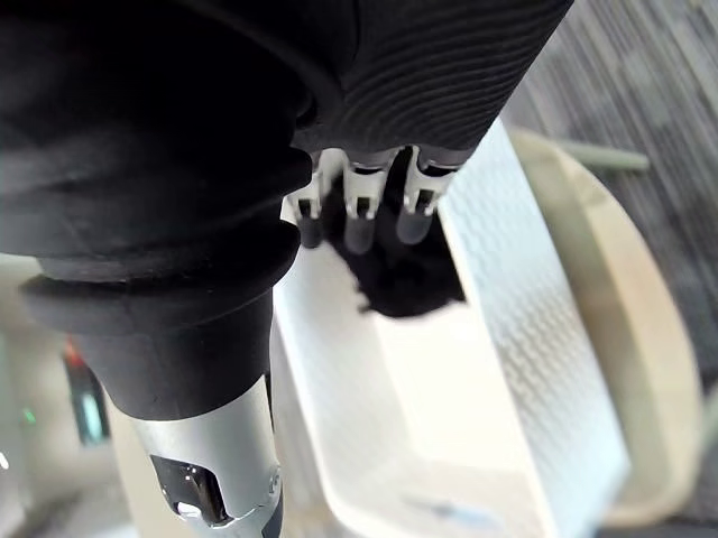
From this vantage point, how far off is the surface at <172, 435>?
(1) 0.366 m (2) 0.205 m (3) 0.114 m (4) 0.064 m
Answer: (4)
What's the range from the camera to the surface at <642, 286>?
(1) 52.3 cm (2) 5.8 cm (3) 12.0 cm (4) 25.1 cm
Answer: (4)
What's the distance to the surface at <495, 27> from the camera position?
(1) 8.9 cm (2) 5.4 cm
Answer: (2)
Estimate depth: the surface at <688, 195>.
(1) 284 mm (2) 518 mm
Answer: (2)
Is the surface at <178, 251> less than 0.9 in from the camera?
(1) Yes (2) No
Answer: (2)
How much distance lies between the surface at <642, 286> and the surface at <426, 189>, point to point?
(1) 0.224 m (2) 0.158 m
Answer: (1)
